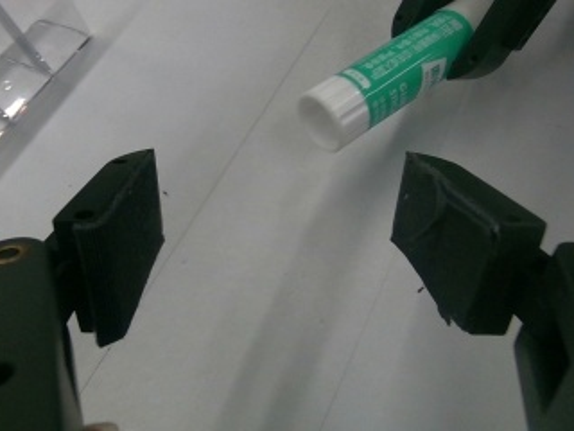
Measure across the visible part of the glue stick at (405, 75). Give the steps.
Physical span ≈ 2.2 cm
Opposite edges: (384, 44), (417, 94)
Span in pixels = √((417 − 384)² + (94 − 44)²) = 60 px
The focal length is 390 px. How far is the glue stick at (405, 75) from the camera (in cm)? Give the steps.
Depth = focal length × physical span ÷ span in pixels = 390 × 2.2 ÷ 60 = 14.3 cm
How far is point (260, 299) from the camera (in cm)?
16.7
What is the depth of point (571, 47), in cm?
20.0
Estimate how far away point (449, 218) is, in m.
0.088
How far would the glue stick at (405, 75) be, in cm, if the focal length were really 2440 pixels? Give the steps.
Depth = focal length × physical span ÷ span in pixels = 2440 × 2.2 ÷ 60 = 89.5 cm
